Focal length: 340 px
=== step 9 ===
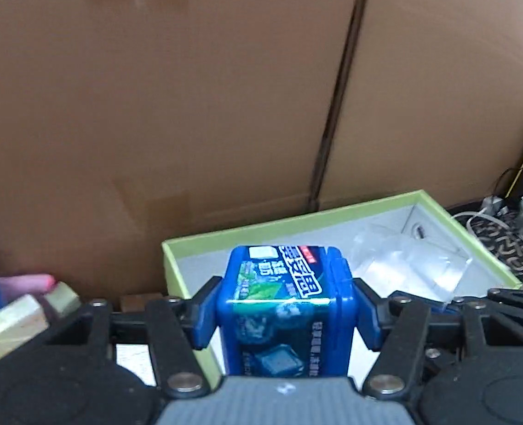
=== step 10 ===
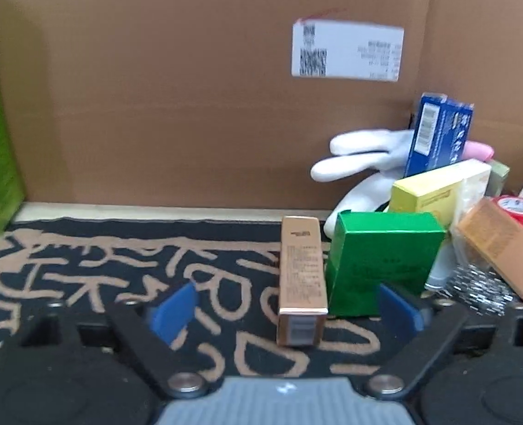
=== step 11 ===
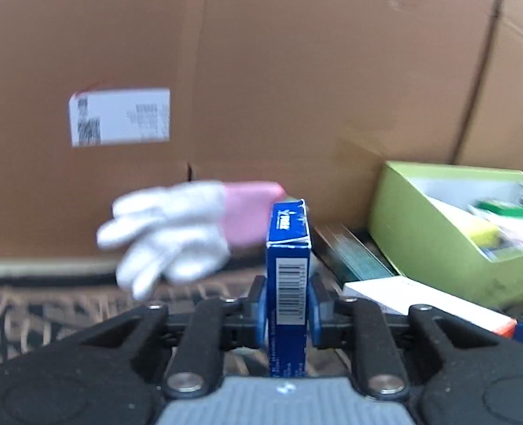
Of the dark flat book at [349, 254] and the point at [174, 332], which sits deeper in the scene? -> the dark flat book at [349, 254]
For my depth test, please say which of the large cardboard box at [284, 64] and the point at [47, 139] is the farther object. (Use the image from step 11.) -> the large cardboard box at [284, 64]
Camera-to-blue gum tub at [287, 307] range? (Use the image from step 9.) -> 4.3 inches
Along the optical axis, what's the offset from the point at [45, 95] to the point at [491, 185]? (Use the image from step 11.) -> 7.1 inches
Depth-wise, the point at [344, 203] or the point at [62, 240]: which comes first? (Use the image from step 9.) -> the point at [62, 240]
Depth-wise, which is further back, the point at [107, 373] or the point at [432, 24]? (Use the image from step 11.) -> the point at [432, 24]
